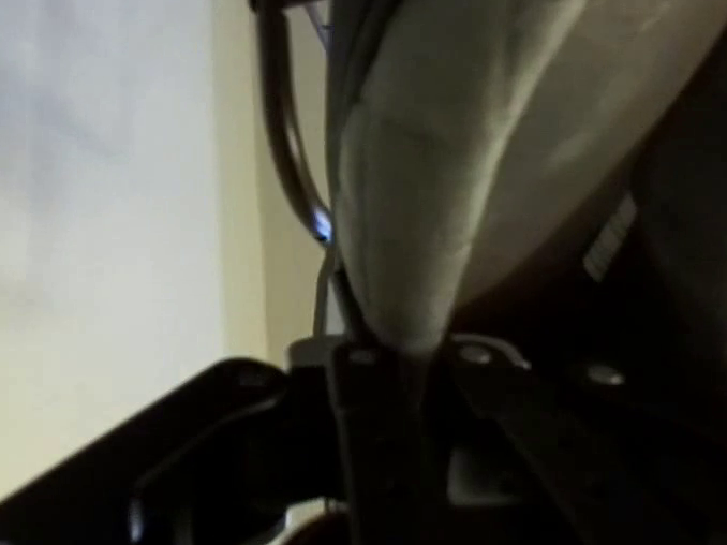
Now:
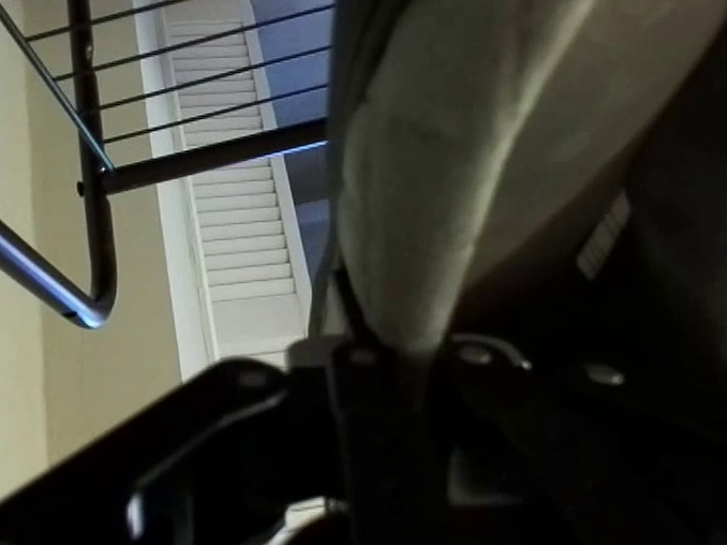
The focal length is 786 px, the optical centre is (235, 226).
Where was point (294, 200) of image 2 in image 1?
hidden
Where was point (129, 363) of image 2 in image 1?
hidden
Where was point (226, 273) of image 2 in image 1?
hidden
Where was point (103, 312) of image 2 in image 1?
hidden
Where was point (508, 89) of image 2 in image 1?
moved
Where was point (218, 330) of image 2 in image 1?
hidden
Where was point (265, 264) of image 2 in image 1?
hidden
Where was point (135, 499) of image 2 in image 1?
on the gripper
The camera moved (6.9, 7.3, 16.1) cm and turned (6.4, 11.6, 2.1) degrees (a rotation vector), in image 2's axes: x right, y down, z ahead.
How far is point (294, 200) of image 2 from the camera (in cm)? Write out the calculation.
In image 1: hidden, so can't triangulate
Depth by eye ≈ 177.9 cm
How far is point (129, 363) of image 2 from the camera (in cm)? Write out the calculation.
In image 1: hidden, so can't triangulate
Depth by eye ≈ 120.2 cm
